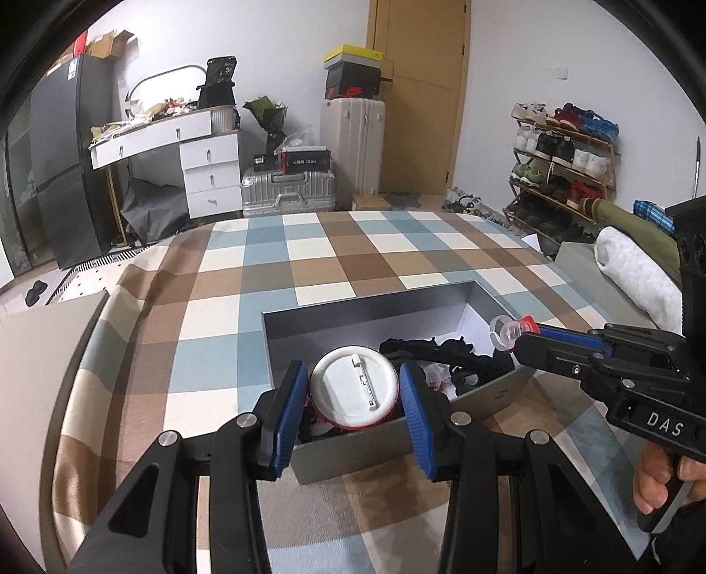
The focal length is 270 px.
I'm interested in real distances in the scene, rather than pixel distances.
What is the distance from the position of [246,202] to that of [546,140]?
1.588 m

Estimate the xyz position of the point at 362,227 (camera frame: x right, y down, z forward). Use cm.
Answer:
(1.6, -12.7, 45.1)

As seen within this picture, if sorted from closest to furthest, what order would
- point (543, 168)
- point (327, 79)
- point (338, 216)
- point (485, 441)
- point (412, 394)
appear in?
point (485, 441) → point (412, 394) → point (338, 216) → point (543, 168) → point (327, 79)

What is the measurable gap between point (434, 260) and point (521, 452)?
34.3 cm

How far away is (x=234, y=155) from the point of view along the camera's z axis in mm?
1214

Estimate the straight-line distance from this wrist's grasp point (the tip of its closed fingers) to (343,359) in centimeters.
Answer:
0.9

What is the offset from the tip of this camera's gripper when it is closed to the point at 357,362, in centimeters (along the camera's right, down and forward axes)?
(0.2, -0.6, -0.5)

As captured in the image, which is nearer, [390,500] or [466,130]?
[390,500]

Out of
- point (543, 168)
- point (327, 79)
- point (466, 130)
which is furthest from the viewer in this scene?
point (466, 130)

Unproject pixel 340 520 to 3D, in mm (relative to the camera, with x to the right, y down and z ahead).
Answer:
(-7, 130, 123)

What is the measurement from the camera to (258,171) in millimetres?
1220

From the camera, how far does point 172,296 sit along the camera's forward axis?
0.897 feet

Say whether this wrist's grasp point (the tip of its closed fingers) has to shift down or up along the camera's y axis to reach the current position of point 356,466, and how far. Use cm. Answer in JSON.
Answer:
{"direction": "down", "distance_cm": 6.4}

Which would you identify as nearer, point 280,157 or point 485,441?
point 485,441

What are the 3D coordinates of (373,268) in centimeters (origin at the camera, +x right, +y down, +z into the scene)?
(2.7, -4.4, 34.9)

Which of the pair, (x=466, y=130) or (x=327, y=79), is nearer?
(x=327, y=79)

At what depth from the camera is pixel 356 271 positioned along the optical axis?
339 mm

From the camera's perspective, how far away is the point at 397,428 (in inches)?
4.78

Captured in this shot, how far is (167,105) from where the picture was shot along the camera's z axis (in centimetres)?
94.9

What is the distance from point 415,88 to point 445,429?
2289 millimetres

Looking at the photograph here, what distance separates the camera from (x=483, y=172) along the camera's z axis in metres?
1.786

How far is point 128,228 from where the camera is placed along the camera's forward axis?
4.002 feet

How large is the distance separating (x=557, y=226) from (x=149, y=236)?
240.6cm

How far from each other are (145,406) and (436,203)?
7.263 feet

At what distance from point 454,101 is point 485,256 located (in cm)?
213.6

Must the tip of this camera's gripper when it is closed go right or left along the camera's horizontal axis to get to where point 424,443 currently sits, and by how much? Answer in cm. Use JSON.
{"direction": "right", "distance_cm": 2.2}

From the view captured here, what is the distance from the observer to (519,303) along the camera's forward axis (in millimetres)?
312
